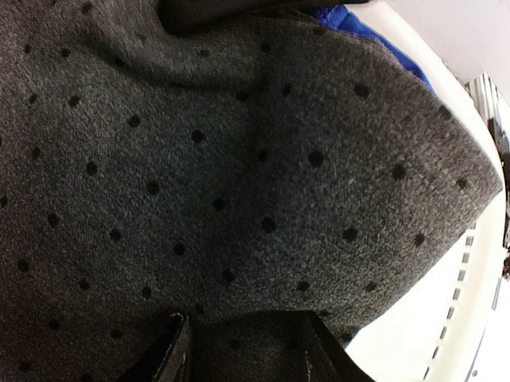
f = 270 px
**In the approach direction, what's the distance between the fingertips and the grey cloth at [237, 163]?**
around 3.2 cm

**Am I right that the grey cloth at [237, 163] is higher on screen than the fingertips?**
yes

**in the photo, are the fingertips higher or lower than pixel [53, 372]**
higher

